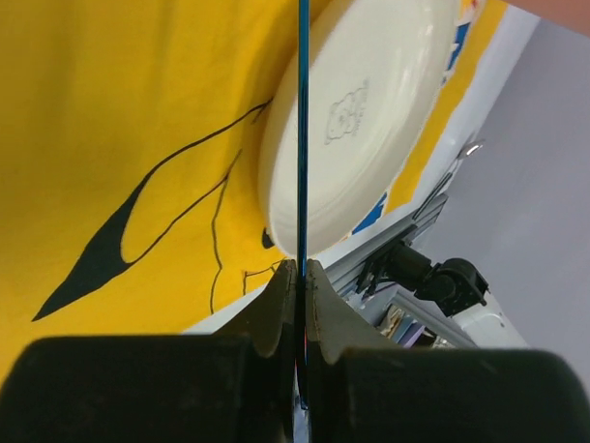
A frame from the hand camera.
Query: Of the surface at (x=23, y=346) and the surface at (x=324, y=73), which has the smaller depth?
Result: The surface at (x=23, y=346) is closer to the camera.
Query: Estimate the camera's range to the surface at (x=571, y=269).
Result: I'd estimate 0.753 m.
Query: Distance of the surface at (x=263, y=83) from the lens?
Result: 0.175 m.
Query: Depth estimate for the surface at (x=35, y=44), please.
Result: Approximately 0.098 m.
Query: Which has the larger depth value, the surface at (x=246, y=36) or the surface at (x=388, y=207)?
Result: The farther one is the surface at (x=388, y=207).
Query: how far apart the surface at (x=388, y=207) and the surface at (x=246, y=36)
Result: I'd say 0.356 m.
